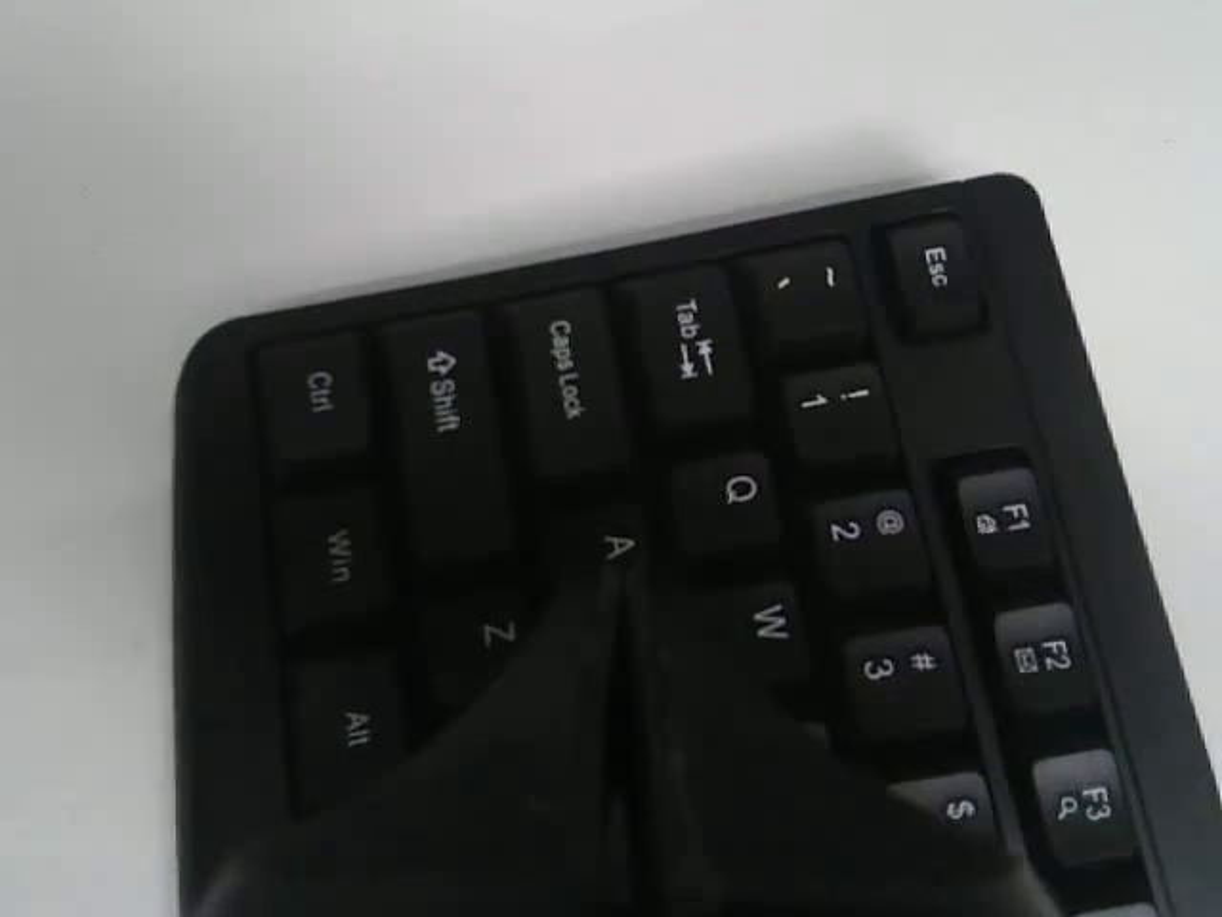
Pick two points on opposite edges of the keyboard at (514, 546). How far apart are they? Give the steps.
Actual span ≈ 14.0 cm
Endpoints: (176, 546), (1142, 546)
Apparent span = 1142 - 176 = 966 px
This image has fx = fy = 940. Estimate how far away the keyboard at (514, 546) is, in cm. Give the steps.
Depth = focal length · actual span / apparent span = 940 · 14.0 / 966 = 13.6 cm
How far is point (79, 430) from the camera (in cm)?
15.9
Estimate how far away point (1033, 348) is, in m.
0.140
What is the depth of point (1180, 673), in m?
0.130
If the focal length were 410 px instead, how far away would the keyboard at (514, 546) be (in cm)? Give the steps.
Depth = focal length · actual span / apparent span = 410 · 14.0 / 966 = 5.9 cm
